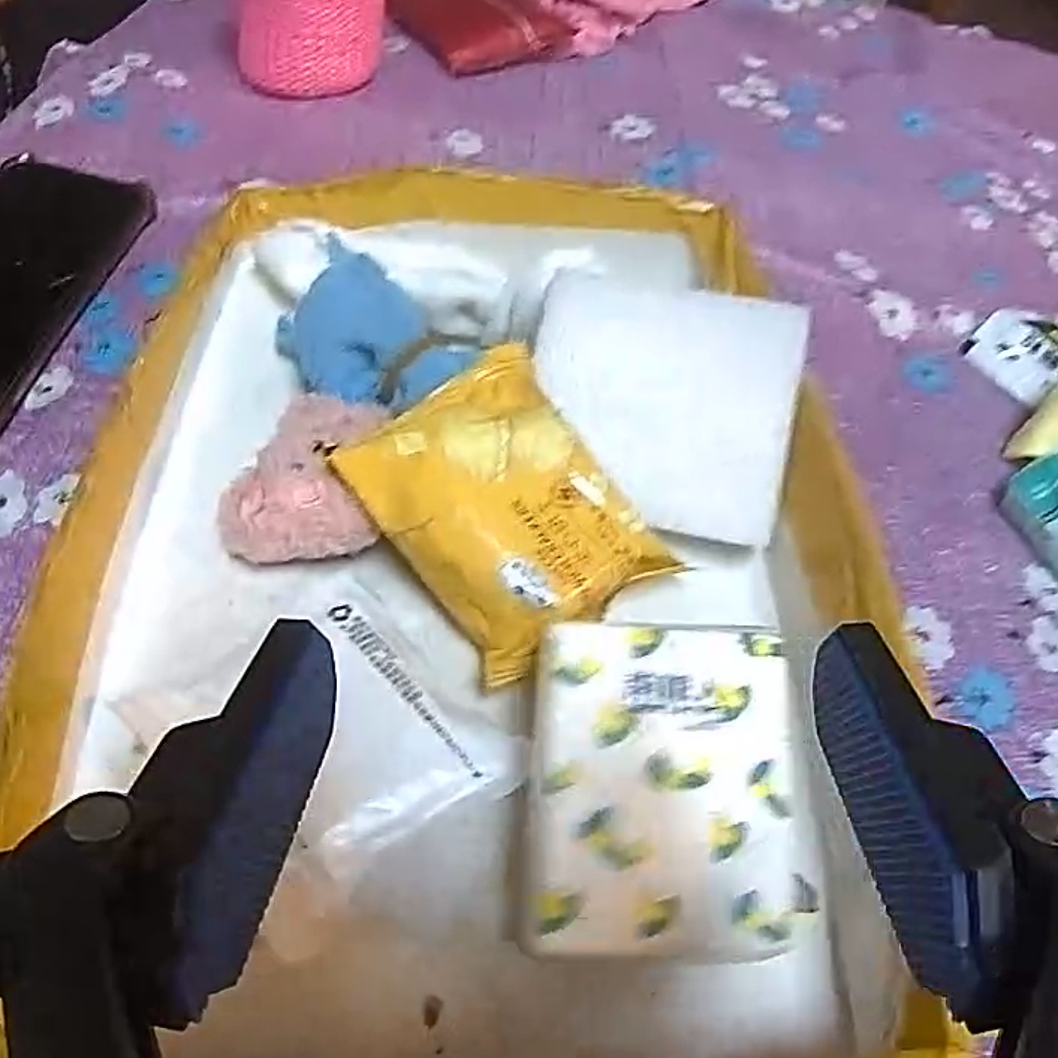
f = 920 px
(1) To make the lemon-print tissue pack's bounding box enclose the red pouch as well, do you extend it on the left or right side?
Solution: left
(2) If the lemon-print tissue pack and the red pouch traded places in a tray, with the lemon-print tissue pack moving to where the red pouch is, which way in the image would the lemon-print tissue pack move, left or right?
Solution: left
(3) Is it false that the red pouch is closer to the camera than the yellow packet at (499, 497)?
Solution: yes
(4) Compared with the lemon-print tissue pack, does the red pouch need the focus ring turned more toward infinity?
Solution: yes
